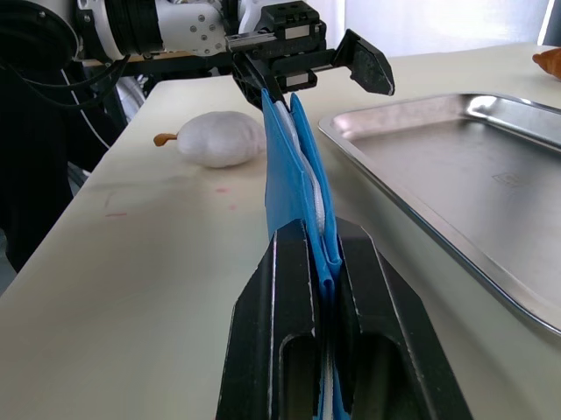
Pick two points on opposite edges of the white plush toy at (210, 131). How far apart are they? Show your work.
Real size ≈ 4.7 cm
Opposite edges: (210, 112), (210, 166)
Apparent size = 166 - 112 = 54 px
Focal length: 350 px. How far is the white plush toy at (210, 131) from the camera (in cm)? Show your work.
Depth = focal length × real size / apparent size = 350 × 4.7 / 54 = 30.5 cm
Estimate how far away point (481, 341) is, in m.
0.146
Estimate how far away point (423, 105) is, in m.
0.358
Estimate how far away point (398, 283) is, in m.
0.065
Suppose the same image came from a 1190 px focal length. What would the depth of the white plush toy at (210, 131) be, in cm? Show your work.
Depth = focal length × real size / apparent size = 1190 × 4.7 / 54 = 103.6 cm
